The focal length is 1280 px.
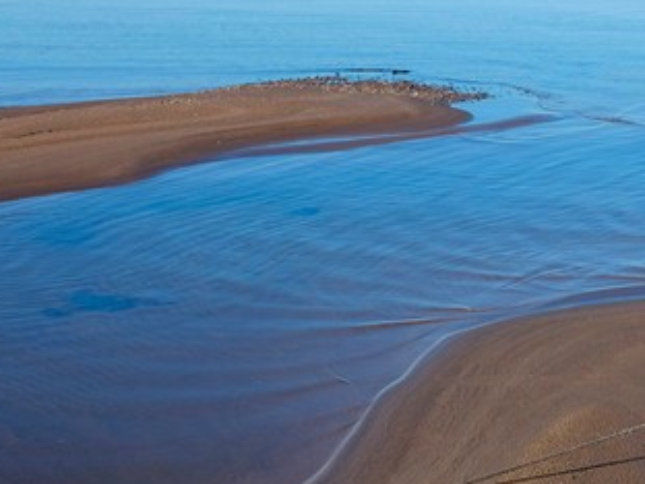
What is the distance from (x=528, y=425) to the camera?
752cm

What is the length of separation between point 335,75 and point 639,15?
13195mm

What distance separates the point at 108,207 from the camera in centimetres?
1444

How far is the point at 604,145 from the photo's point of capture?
17.5 m

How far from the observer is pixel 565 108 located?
2053 centimetres

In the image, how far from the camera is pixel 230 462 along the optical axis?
7.60m

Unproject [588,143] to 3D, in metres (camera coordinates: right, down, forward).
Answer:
(3.70, -1.39, 17.73)

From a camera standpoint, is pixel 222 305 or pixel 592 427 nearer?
pixel 592 427

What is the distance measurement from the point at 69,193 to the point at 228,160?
241 cm

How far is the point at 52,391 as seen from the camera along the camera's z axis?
8.88 metres

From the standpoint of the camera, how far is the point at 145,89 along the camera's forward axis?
23.2 meters

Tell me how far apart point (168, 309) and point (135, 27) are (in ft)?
73.3

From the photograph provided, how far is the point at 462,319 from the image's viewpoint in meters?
10.3

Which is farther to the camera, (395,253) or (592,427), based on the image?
(395,253)

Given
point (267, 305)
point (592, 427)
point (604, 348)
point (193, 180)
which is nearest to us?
point (592, 427)

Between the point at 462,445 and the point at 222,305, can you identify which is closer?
the point at 462,445

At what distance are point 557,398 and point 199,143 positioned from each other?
1033 cm

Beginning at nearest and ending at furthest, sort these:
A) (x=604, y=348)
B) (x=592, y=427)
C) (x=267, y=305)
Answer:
(x=592, y=427) < (x=604, y=348) < (x=267, y=305)

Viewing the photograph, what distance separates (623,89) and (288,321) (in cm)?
1338

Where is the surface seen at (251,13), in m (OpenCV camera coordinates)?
(-1.81, -6.02, 35.26)

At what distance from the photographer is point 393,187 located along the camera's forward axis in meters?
15.4

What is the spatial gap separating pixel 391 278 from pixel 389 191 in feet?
12.1

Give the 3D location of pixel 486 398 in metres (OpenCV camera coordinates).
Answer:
(1.06, 1.01, 8.18)
